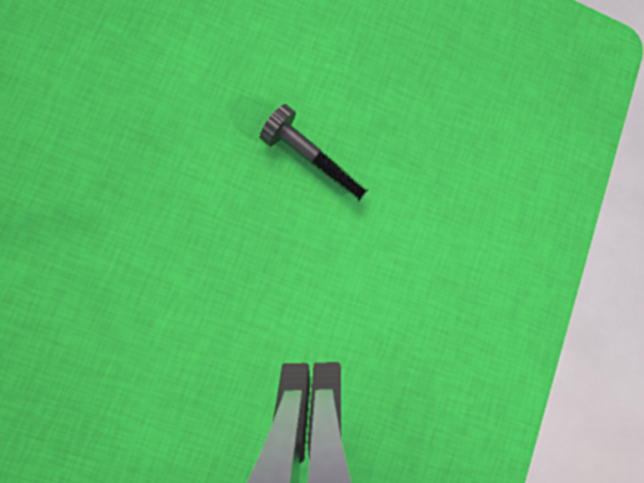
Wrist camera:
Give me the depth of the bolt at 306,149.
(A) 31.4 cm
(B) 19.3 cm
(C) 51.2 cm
B
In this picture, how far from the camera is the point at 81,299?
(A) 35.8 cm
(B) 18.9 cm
B
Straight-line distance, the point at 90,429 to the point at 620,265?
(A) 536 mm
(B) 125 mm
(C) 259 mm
C
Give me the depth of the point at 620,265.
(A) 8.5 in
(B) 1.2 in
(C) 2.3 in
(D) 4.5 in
A
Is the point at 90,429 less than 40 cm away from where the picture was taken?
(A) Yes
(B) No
A
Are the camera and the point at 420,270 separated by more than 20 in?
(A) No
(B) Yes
A
